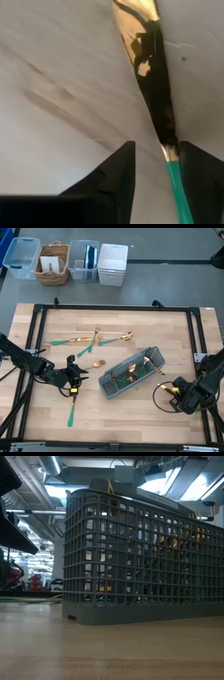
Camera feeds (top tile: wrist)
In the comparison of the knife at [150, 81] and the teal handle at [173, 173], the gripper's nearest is the teal handle.
